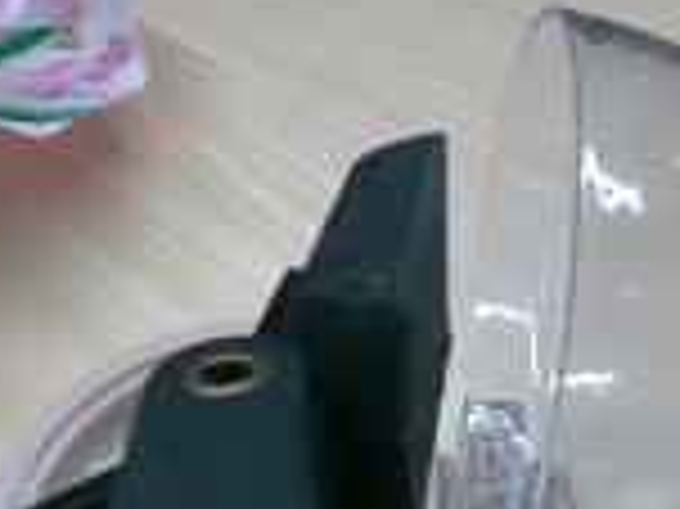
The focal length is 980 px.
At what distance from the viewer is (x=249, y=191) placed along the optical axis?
0.373 m

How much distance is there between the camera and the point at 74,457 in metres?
0.194

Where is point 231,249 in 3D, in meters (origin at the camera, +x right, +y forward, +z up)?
(-0.036, 0.353, 0.002)

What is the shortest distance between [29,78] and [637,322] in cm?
29.0

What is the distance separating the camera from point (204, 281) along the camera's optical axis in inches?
13.56

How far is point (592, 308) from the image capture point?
84mm

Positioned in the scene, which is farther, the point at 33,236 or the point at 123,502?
the point at 33,236

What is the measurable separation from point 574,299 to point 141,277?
278 mm

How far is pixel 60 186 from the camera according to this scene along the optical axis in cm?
38.5

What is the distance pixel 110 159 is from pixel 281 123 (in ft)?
0.216

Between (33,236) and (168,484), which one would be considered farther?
(33,236)

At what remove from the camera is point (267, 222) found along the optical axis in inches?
14.21

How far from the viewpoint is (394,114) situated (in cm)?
39.7

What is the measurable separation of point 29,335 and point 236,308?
0.064 metres

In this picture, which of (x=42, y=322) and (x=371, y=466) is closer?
(x=371, y=466)

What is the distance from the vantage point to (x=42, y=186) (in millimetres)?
386

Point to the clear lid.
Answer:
[605,290]

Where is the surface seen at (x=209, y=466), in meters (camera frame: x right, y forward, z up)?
(-0.008, 0.064, -0.013)
